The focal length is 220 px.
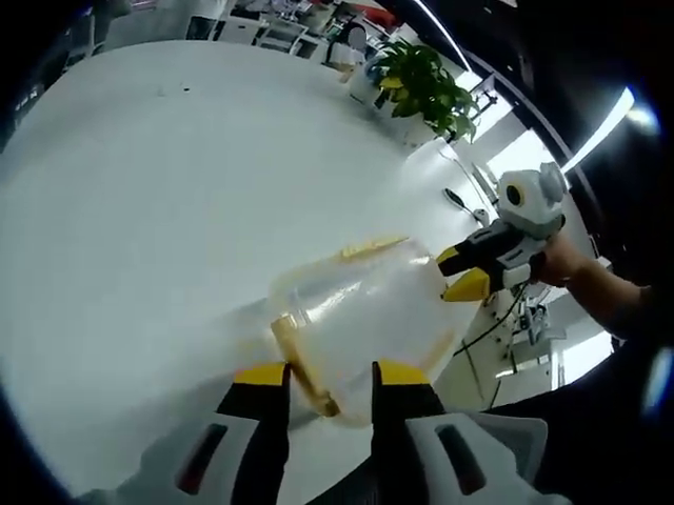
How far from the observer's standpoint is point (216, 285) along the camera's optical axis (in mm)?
166

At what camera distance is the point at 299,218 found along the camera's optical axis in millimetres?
248

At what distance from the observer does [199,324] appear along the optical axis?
145mm

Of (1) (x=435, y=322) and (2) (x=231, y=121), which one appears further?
(2) (x=231, y=121)

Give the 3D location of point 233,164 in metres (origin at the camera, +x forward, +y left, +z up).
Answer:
(0.230, 0.119, 0.114)

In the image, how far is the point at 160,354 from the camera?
0.117 m

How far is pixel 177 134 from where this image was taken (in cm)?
20.2

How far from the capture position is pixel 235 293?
0.173 metres

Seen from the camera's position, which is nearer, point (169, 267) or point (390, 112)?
point (169, 267)

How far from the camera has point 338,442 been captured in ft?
0.502

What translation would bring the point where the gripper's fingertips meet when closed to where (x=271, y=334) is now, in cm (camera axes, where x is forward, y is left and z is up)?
(5.0, 4.9, -1.1)

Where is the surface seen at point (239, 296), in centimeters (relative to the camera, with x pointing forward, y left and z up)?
(17.4, 7.8, -3.0)

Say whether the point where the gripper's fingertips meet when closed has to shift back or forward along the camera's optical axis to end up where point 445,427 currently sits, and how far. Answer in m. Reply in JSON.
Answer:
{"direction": "back", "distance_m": 0.075}

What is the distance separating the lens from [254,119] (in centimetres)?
29.2

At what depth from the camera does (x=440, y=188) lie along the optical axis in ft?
2.002

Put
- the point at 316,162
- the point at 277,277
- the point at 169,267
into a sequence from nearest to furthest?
the point at 169,267 → the point at 277,277 → the point at 316,162

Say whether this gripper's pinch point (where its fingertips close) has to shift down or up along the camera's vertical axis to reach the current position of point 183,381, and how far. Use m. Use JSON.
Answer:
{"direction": "down", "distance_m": 0.038}

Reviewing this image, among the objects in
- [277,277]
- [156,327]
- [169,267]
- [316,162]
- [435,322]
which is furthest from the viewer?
[316,162]

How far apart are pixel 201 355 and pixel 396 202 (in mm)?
379

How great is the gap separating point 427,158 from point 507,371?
3.019m

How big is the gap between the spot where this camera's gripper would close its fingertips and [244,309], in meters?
0.085

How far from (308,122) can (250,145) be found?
16.7cm

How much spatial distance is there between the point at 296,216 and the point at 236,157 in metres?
0.111

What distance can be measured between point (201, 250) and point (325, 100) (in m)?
0.533

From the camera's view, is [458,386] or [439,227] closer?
[439,227]

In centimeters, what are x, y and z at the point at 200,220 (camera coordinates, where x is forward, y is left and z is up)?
(18.1, 12.4, 3.8)

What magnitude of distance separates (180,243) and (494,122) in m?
5.849
